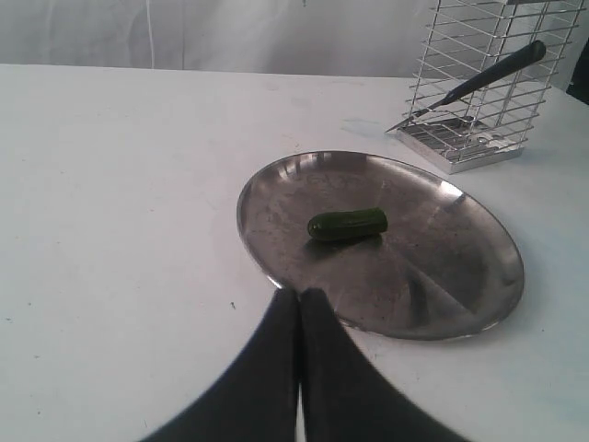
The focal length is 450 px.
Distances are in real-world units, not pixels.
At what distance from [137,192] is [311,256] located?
0.566ft

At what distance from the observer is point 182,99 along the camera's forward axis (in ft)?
1.995

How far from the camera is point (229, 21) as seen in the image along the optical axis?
2.445ft

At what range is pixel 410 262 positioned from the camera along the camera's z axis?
398 millimetres

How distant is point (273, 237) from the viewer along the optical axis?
39.7 cm

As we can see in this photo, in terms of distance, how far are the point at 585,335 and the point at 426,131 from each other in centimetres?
33.8

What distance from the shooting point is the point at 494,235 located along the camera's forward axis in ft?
1.439

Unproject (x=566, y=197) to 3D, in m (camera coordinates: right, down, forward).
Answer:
(0.329, -0.003, 0.551)

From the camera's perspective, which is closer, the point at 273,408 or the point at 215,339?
the point at 273,408

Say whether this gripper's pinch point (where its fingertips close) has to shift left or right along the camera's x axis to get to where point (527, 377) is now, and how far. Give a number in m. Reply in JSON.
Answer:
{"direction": "right", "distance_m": 0.161}

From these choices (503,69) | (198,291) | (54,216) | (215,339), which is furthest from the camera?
(503,69)

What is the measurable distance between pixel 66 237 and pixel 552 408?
370mm

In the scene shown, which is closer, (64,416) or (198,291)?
(64,416)

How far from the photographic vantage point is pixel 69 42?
0.705 m

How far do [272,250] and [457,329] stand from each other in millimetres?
155

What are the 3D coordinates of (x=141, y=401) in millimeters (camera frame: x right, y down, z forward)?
(-87, 115, 261)

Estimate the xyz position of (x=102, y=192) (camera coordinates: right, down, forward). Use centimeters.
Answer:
(-17.3, -0.7, 41.3)

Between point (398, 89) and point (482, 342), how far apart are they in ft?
1.721

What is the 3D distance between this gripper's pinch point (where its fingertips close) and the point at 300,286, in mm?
236

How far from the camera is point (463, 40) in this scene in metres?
0.865

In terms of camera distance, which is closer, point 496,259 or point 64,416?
point 64,416

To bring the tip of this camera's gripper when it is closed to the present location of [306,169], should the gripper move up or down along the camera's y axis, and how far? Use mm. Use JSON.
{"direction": "up", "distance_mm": 65}

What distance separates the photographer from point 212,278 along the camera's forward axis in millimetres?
347

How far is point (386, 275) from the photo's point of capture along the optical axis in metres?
0.379

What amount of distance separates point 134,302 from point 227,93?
1.306 feet

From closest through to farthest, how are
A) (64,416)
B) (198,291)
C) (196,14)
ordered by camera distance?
(64,416) < (198,291) < (196,14)

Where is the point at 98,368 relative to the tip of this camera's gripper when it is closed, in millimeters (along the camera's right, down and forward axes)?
(-118, 69, 154)
